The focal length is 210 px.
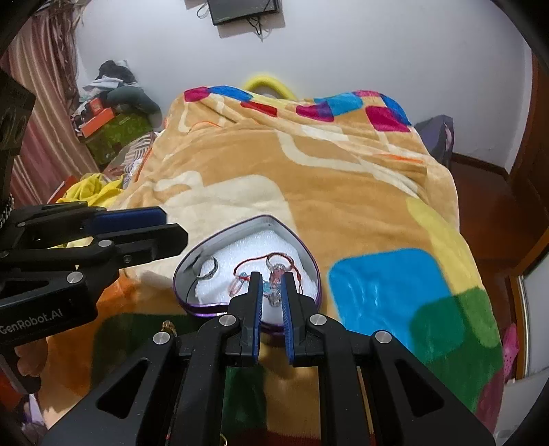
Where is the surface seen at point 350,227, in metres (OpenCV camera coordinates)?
(0.075, 0.000, 0.183)

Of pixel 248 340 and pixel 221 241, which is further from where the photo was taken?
pixel 221 241

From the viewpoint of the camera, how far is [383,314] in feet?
0.411

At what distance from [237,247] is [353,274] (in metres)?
0.095

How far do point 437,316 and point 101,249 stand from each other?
212 millimetres

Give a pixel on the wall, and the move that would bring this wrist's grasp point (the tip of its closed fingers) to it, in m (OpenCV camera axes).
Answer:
(343,51), offset (0.424, -1.021, 0.697)

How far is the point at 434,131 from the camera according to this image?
822 mm

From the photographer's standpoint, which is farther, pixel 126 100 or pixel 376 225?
pixel 126 100

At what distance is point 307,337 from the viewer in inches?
2.83

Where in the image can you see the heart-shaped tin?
[192,256]

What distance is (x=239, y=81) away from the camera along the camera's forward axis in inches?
44.13

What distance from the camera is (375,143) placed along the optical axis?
0.411 m

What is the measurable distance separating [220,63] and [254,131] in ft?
3.932

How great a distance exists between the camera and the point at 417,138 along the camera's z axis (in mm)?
394

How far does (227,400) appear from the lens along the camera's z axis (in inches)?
3.84

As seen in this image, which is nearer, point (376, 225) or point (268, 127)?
point (376, 225)

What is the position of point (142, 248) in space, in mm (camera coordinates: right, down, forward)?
(-59, 10, 88)

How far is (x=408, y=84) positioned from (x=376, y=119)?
87.3cm

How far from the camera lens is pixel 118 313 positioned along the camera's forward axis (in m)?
0.149
